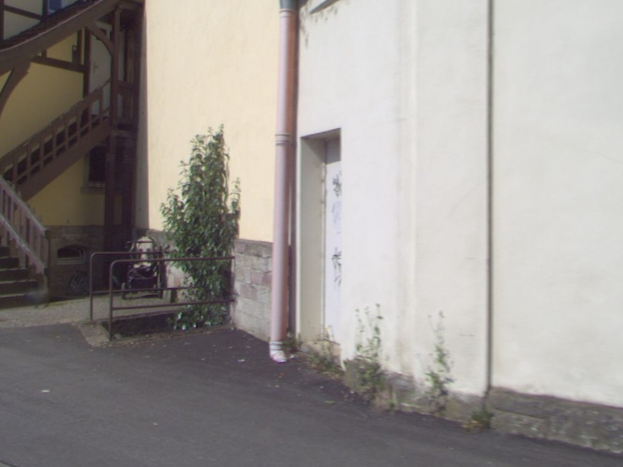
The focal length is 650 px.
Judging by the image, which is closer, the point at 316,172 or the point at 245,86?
the point at 316,172

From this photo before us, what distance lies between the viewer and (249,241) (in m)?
7.98

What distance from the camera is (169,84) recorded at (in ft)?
40.6

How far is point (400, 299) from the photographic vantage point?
16.2ft

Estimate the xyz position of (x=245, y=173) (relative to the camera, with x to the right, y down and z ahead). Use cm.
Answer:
(-81, -73, 826)

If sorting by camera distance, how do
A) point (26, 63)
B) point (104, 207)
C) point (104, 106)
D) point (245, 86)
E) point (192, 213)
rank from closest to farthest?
point (245, 86), point (192, 213), point (26, 63), point (104, 106), point (104, 207)

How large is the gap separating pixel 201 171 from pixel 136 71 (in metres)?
7.48

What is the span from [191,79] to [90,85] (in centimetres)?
522

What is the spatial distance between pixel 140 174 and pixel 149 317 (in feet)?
19.9

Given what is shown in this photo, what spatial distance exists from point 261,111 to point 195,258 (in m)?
1.93

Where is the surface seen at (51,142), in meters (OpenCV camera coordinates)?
(-5.56, -1.90, 14.38)

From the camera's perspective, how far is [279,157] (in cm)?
660

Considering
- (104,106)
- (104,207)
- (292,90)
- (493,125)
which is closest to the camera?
(493,125)

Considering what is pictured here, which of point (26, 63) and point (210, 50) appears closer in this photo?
point (210, 50)

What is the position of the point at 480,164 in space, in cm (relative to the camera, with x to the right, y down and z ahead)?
(120, -47, 449)

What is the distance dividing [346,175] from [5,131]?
10440 millimetres

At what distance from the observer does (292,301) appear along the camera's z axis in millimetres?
6800

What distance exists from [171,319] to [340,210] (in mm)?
4036

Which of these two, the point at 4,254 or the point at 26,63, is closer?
the point at 4,254

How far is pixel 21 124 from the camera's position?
1396 centimetres

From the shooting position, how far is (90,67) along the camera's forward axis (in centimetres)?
1502

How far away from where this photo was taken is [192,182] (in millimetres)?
9378

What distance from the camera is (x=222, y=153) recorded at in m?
8.93
